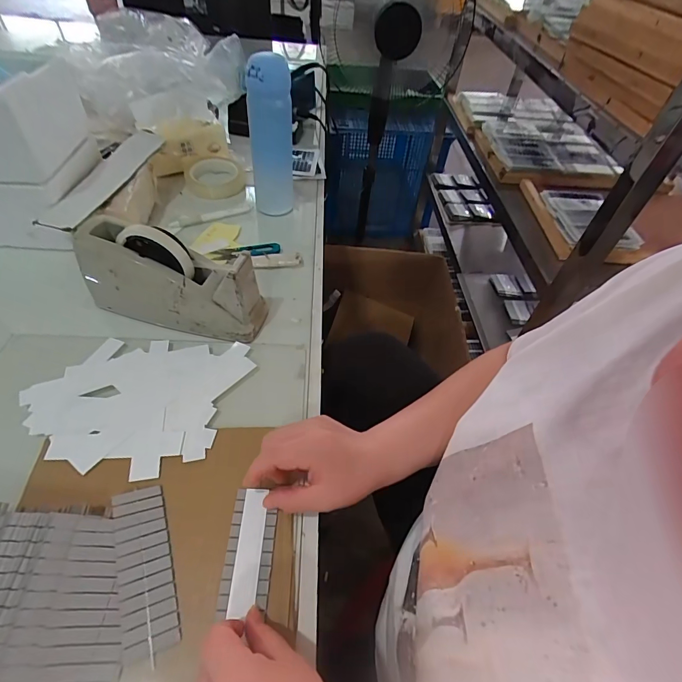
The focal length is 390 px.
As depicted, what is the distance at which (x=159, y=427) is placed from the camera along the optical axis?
404 mm

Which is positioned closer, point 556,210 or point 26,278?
point 26,278

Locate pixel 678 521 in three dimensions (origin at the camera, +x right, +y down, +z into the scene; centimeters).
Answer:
(15.6, 8.3, 18.2)

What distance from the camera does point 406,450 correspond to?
0.361 metres

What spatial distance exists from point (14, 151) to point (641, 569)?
2.296 ft

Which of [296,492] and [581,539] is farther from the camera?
[296,492]

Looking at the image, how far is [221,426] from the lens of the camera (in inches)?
16.47

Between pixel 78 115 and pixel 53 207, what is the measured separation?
151 mm

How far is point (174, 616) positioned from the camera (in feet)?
1.004

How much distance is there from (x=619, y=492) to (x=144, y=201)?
67.9cm

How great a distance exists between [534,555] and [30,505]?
407 mm

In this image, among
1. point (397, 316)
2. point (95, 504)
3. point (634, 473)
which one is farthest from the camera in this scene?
point (397, 316)

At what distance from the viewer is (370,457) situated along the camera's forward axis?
1.146 ft

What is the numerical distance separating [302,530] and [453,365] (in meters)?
0.995

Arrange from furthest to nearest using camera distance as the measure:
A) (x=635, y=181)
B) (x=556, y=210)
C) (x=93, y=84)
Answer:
(x=556, y=210) → (x=93, y=84) → (x=635, y=181)

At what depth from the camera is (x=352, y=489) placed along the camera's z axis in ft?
1.131

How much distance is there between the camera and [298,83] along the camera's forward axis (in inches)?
32.44

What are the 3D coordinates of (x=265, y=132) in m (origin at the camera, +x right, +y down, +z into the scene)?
(-0.119, -0.327, 0.619)

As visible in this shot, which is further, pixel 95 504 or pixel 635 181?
pixel 635 181

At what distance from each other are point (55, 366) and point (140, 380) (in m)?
0.099

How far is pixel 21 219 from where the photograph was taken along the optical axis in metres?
0.548

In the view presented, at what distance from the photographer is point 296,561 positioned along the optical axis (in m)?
0.346

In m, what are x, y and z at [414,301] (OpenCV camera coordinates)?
(0.216, -0.116, 1.163)
